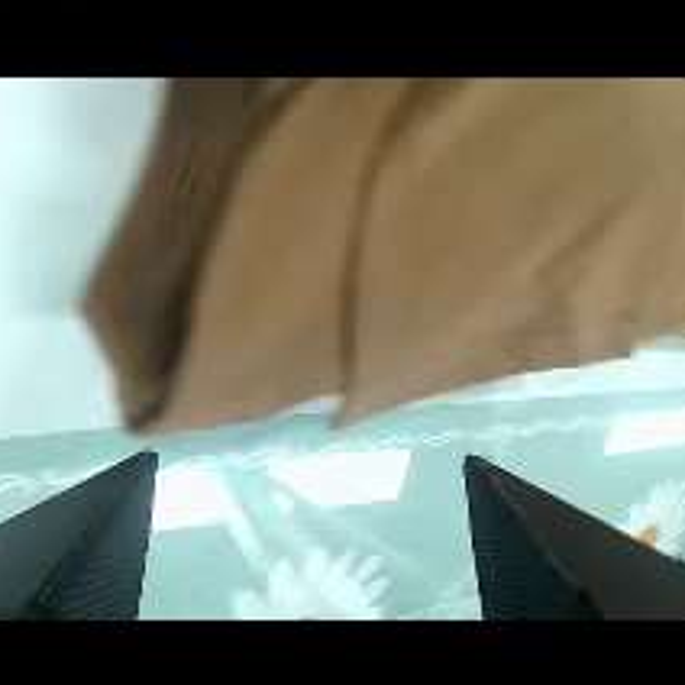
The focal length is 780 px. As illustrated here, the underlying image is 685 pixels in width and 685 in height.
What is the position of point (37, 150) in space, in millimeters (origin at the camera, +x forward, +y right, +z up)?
(221, -87, 55)

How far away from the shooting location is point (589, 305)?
40.4cm

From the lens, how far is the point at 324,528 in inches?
14.14

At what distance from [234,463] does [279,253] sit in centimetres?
8.9

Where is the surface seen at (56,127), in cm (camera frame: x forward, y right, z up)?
(22.2, -8.2, 6.2)

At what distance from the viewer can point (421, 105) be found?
290 mm

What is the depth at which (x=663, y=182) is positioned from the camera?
1.285 ft

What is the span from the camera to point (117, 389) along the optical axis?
26.7cm

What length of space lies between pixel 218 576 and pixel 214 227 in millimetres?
156

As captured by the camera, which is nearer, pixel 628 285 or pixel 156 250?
pixel 156 250

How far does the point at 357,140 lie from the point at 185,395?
0.364 ft

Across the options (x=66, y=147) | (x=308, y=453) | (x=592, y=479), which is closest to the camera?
(x=66, y=147)

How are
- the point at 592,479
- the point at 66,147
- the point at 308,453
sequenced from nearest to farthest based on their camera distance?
the point at 66,147 < the point at 308,453 < the point at 592,479

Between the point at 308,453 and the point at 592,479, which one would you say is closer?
the point at 308,453

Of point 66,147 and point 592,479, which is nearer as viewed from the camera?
point 66,147

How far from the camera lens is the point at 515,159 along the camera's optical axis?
32.5cm

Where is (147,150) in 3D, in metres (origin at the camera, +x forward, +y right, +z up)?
(0.239, -0.060, 0.059)

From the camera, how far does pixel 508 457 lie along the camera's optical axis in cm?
42.2

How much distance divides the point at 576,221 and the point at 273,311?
0.16 meters

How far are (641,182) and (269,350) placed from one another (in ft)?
0.68

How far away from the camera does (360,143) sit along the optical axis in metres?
0.28

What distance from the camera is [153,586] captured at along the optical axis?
0.31 metres

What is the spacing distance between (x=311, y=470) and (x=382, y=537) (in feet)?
0.24
